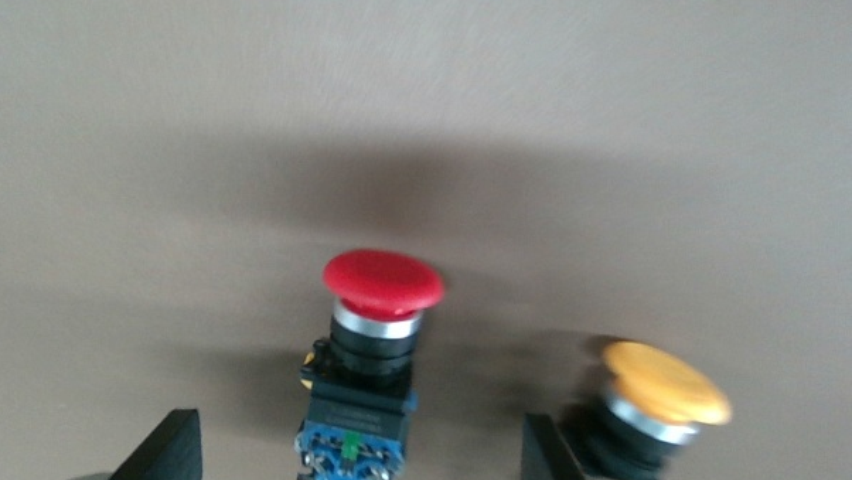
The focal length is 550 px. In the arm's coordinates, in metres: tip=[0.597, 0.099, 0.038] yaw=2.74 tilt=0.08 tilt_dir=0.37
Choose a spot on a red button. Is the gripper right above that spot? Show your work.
Red button: at (372, 374)
Spot straight below the gripper: (372, 400)
Error right in the picture ≈ 0.001 m
Error up in the picture ≈ 0.009 m
Picture right, in the arm's axes = (cos(yaw), sin(yaw)) = (cos(2.74), sin(2.74)) = (-0.920, 0.391)
Picture up, in the arm's axes = (-sin(yaw), cos(yaw)) = (-0.391, -0.920)
Move = error right · picture right + error up · picture up = 0.001 · (-0.920, 0.391) + 0.009 · (-0.391, -0.920) = (-0.004, -0.008) m
New position = tip + move = (0.597, 0.099) + (-0.004, -0.008) = (0.593, 0.091) m
Length of the move = √((-0.004)² + (-0.008)²) = 0.009 m
Lined up (within 0.02 m)? 0.009 < 0.02, so yes
